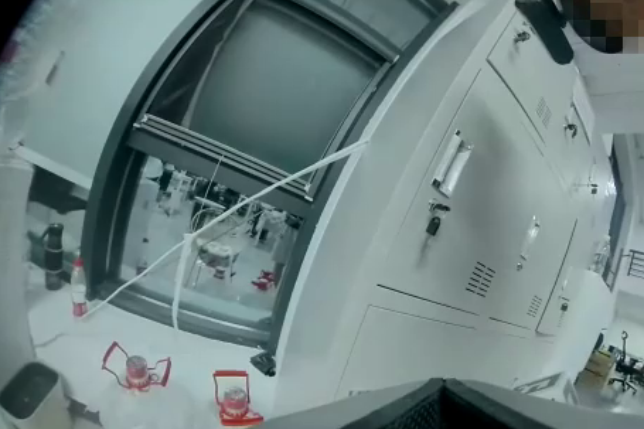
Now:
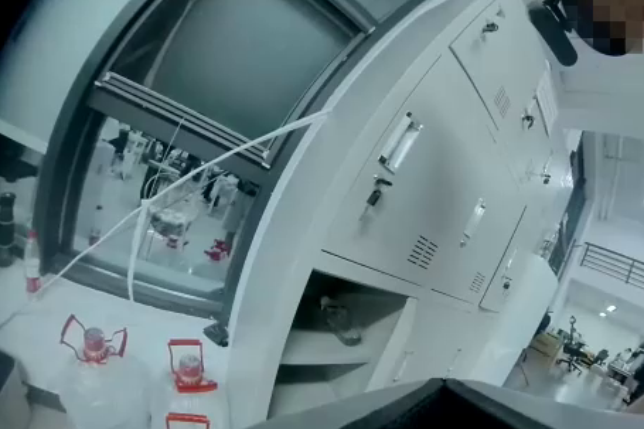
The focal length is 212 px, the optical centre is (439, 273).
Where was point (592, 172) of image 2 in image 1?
[628, 175]
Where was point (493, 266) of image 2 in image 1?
[549, 288]
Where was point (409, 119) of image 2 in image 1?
[459, 138]
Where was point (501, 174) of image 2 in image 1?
[551, 189]
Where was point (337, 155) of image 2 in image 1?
[387, 181]
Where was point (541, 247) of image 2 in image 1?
[593, 261]
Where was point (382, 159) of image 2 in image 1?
[436, 182]
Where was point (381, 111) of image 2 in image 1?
[430, 131]
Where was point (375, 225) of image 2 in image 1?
[433, 255]
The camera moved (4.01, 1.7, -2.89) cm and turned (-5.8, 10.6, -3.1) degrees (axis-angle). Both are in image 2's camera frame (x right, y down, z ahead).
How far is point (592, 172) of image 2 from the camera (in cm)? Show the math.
Same point in image 1: (628, 175)
Lens distortion: too large to triangulate
Estimated depth ≈ 446.9 cm
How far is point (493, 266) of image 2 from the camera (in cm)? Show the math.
Same point in image 1: (549, 288)
Lens distortion: too large to triangulate
Estimated depth ≈ 73.3 cm
